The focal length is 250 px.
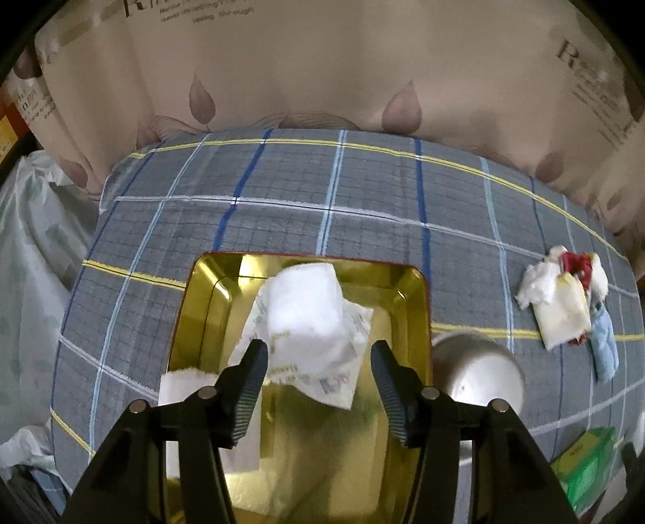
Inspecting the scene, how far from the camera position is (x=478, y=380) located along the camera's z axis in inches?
5.53

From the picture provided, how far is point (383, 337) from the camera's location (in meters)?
0.193

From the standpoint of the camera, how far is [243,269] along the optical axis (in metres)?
0.195

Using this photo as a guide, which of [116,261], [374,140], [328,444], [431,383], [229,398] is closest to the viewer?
[229,398]

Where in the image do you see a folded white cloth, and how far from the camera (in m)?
[306,306], 0.162 m

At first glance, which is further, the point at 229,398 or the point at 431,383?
the point at 431,383

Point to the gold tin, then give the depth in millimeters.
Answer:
(201, 302), 181 millimeters

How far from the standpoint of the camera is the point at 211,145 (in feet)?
0.982

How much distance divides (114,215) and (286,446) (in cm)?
35.6

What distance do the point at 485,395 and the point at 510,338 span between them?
0.096 metres

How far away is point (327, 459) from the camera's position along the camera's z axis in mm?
154

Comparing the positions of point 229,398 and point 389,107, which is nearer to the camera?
point 229,398

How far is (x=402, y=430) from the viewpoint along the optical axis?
0.067 m

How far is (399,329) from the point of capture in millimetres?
193

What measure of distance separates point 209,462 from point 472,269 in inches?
10.37

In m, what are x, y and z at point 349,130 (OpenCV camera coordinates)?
(0.043, -0.203, 0.297)

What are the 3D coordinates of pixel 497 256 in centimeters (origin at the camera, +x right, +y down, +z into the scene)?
(20.5, -2.4, 22.8)

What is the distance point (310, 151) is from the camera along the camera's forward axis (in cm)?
28.4

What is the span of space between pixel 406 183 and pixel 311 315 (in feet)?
0.664
